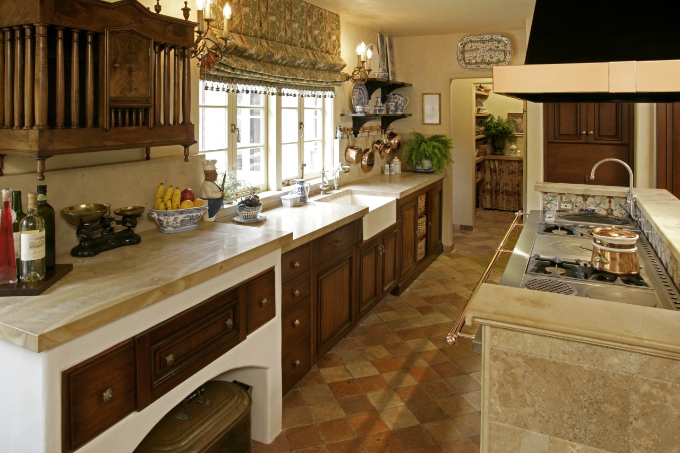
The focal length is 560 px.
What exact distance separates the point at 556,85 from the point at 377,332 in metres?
2.54

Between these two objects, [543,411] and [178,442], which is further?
[178,442]

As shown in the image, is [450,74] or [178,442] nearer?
[178,442]

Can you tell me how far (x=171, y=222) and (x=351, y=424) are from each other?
141cm

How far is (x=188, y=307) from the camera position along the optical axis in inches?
83.4

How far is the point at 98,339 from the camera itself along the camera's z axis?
1.72 m

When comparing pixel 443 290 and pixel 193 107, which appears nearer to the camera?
pixel 193 107

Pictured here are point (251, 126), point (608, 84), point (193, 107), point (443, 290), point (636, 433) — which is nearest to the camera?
point (636, 433)

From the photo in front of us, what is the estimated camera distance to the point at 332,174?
16.4 ft

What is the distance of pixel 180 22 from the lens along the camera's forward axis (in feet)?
8.41

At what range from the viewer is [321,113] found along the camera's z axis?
4.90 meters

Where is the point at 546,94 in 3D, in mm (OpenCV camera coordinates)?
(1063, -679, 2869)

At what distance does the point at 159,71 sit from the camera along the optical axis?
2.49 metres

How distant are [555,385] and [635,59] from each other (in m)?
1.75

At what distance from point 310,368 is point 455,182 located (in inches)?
196

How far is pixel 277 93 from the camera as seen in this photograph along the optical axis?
3926mm

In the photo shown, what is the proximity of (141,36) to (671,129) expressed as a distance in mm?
3911

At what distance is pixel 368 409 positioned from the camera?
122 inches

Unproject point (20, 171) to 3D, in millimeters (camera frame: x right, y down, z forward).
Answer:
(-1271, -218, 2225)

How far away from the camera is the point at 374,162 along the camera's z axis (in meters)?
5.91

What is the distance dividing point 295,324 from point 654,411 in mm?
1969

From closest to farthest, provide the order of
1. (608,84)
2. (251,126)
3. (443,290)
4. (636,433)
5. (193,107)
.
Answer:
(636,433) < (608,84) < (193,107) < (251,126) < (443,290)

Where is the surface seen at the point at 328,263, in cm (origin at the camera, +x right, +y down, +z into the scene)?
(-8, 23, 352)
